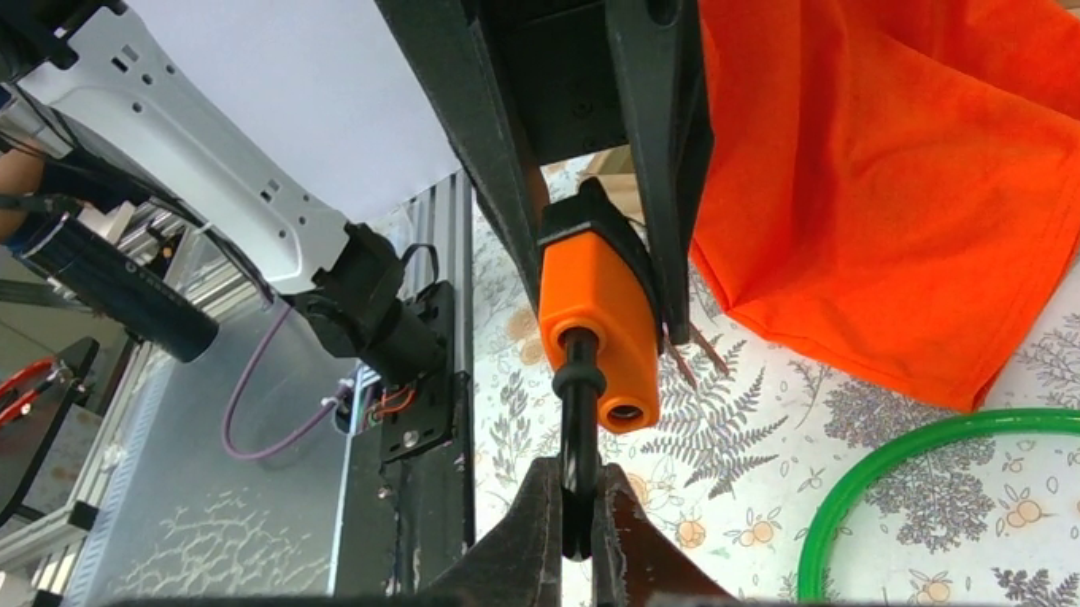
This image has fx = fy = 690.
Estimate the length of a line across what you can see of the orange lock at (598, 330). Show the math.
Real span: about 4.7 cm
Opposite edges: (577, 233), (620, 432)
Span in the image = sqrt((620 - 577)^2 + (432 - 233)^2) = 204 px
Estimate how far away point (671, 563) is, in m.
0.090
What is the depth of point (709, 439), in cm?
44.8
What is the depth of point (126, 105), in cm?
39.9
